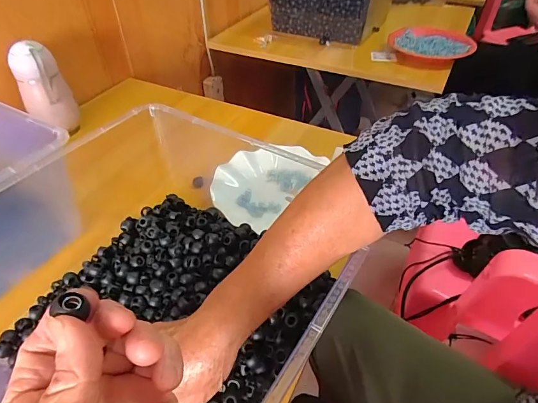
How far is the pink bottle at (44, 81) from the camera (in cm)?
59.9
